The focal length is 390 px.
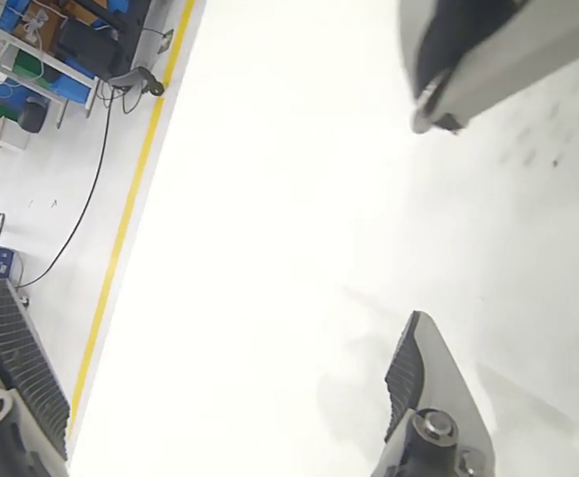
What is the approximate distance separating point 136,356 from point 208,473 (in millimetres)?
138

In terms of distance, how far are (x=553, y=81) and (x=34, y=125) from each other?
170.60 inches

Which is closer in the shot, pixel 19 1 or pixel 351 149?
pixel 351 149

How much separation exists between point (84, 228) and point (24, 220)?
145.8 centimetres

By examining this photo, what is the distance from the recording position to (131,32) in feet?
7.016

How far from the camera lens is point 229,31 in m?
0.403

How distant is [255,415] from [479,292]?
15.2 centimetres

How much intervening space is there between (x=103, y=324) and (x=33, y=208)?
192.8 cm

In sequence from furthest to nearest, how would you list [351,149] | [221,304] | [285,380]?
[221,304] → [351,149] → [285,380]

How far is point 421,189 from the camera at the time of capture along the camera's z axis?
231 millimetres

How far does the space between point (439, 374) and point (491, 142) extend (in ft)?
0.501

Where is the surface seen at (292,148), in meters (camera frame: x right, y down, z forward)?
(0.001, -0.066, 0.300)

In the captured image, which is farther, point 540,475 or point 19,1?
point 19,1

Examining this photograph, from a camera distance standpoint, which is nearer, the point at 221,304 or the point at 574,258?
the point at 574,258

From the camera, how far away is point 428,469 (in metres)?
0.076

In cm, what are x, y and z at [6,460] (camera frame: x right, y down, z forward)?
(-5.3, 4.1, 5.9)

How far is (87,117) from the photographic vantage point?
107.36 inches

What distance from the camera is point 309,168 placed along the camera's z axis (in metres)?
0.285

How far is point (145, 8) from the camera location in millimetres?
2187

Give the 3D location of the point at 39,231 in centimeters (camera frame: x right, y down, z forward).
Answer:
(-201.6, -8.7, 285.2)

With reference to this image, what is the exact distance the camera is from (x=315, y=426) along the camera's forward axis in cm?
21.9

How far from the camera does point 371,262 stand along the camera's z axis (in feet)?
0.768

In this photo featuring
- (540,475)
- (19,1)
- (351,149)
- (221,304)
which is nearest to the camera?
(540,475)
